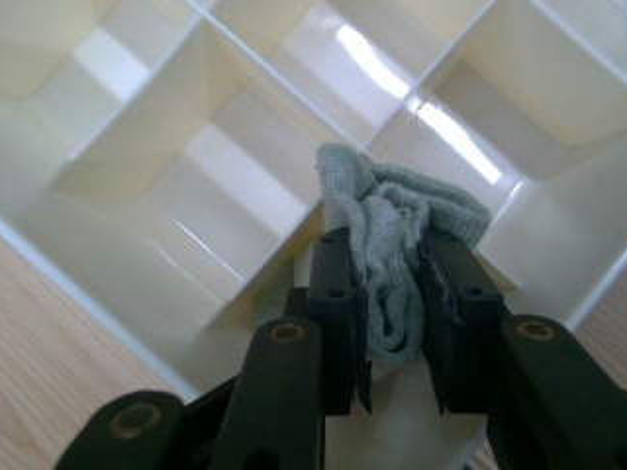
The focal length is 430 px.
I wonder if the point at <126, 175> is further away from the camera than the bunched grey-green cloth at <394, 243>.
yep
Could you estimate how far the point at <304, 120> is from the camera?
about 14.1 cm
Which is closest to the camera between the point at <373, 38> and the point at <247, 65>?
the point at <247, 65>
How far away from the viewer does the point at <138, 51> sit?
about 16.9 cm
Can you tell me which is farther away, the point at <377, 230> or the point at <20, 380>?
the point at <20, 380>
